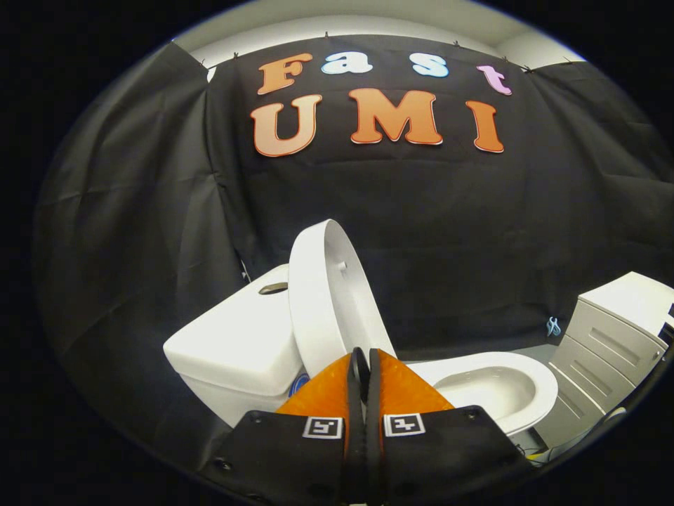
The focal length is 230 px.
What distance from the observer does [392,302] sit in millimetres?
1015

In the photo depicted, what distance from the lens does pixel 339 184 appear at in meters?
0.922

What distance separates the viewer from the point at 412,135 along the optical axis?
81.5cm

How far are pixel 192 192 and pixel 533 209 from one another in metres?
1.621

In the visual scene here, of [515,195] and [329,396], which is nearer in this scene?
[329,396]

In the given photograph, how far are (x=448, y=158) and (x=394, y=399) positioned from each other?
39.84 inches

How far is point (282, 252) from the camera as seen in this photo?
1.063 m

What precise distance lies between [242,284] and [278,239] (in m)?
0.321

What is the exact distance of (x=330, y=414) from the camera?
0.247 ft

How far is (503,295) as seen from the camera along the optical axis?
0.914 meters

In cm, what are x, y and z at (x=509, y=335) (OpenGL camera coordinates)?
(97.2, -54.0, -96.0)

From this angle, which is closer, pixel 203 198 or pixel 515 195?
pixel 515 195

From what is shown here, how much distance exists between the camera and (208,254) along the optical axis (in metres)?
0.946

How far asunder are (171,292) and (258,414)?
3.260 feet

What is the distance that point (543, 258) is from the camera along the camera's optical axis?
82.3 cm

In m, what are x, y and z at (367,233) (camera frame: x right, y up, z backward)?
(0.127, 0.093, -0.954)

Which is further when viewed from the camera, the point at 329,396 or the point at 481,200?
the point at 481,200

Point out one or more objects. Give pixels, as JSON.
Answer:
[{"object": "raised lid", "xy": [330, 295]}]
